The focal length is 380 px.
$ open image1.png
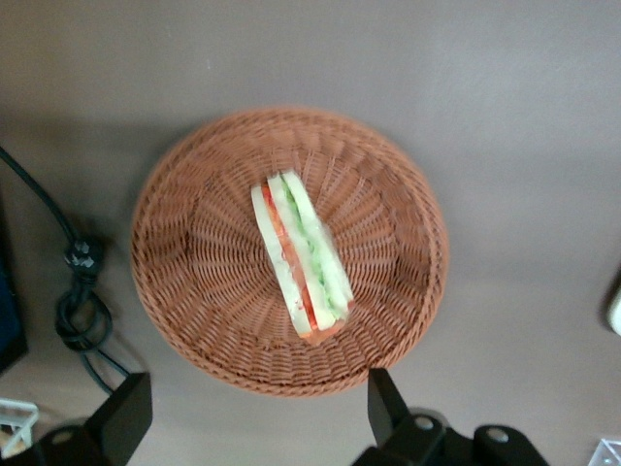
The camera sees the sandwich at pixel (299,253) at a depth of 12.0 inches.
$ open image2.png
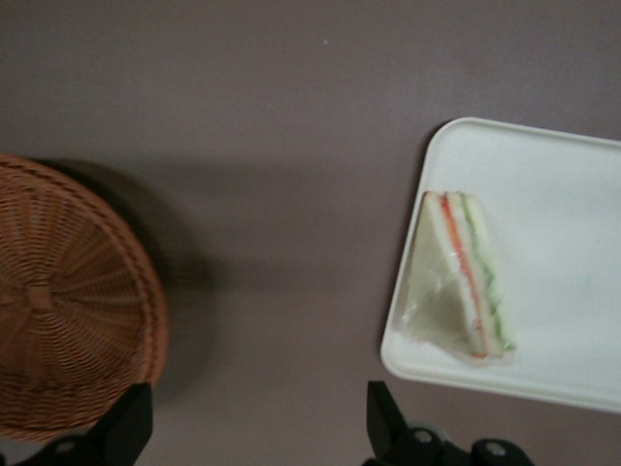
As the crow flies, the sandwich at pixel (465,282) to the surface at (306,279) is 5.9 inches.
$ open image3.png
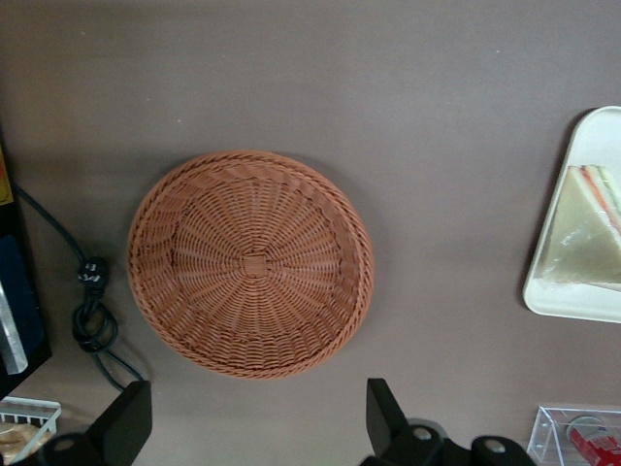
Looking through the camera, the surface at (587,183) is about 17.1 inches away.
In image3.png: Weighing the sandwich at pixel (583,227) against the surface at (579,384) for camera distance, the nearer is the sandwich at pixel (583,227).
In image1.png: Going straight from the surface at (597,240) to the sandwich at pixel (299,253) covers 12.5 inches.
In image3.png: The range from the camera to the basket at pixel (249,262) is 18.8 inches.
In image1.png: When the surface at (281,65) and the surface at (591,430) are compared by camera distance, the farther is the surface at (591,430).
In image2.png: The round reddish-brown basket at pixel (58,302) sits 15.0 inches from the camera.
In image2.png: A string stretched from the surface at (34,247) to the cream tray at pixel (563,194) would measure 20.0 inches.
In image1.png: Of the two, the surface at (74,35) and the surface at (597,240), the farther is the surface at (597,240).
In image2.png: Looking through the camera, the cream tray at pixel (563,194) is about 13.7 inches away.
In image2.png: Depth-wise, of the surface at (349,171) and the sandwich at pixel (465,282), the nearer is the sandwich at pixel (465,282).
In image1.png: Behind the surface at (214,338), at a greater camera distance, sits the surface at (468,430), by 2.9 inches.
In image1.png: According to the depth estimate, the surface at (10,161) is 14.6 inches from the camera.
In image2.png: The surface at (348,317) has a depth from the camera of 15.3 inches.
